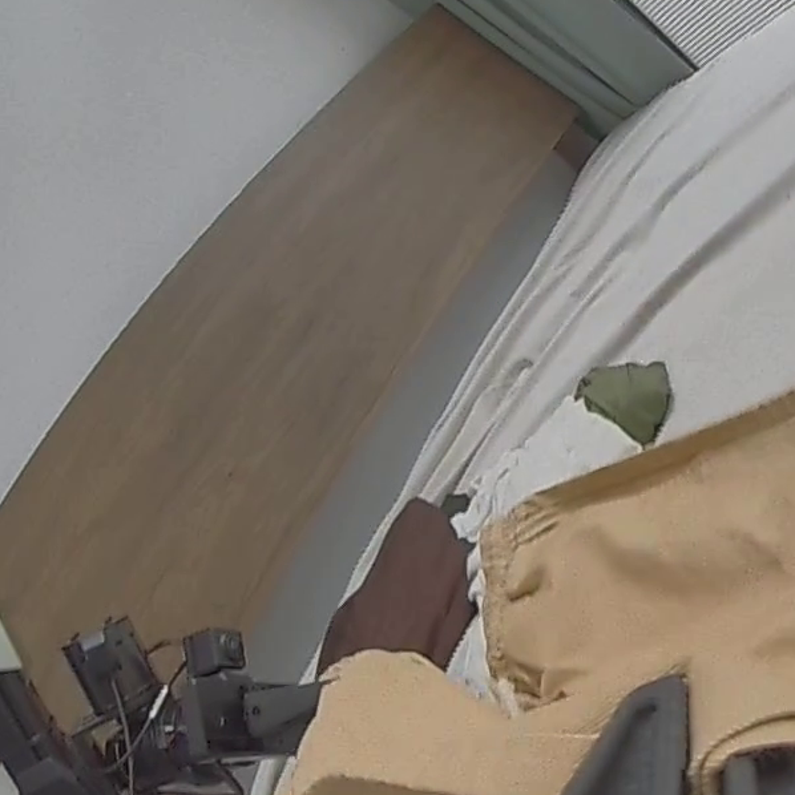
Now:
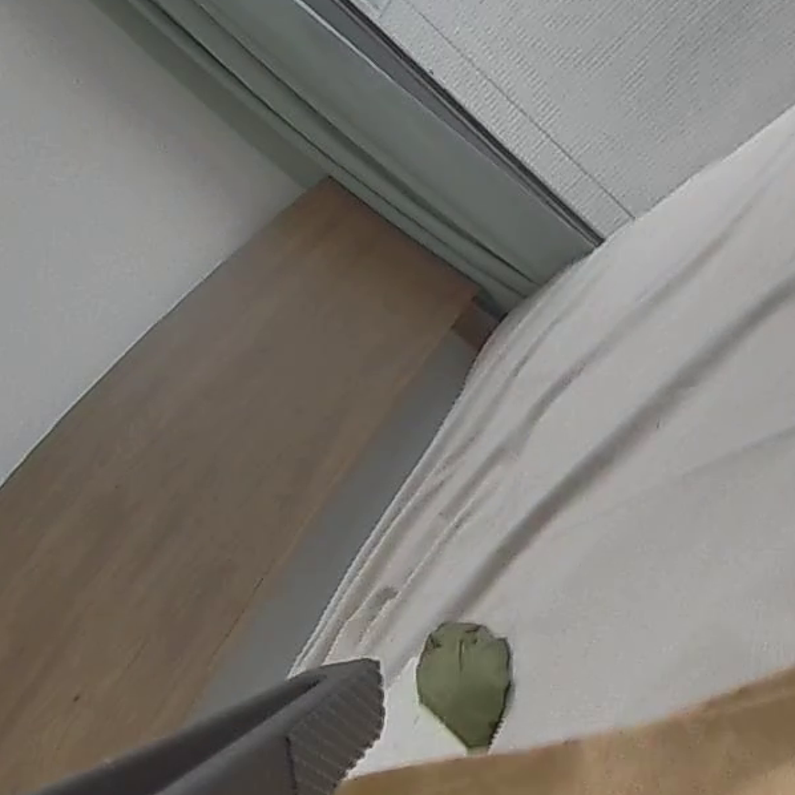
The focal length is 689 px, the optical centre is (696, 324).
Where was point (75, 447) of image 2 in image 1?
[222, 253]
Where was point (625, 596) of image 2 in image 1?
[771, 315]
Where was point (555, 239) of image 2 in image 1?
[655, 62]
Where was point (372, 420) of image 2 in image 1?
[489, 226]
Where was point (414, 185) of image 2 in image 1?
[523, 10]
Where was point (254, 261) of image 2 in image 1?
[375, 83]
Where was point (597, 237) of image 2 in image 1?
[692, 59]
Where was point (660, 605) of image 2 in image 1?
out of view
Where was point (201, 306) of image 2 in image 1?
[329, 124]
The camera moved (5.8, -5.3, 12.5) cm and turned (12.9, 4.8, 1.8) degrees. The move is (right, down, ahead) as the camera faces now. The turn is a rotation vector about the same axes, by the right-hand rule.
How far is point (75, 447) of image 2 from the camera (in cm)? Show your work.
Match in image 1: (222, 253)
Lens distortion: too large to triangulate
Estimated depth: about 76.6 cm
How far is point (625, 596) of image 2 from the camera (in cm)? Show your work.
Match in image 1: (771, 315)
Lens distortion: too large to triangulate
Estimated depth: about 39.8 cm
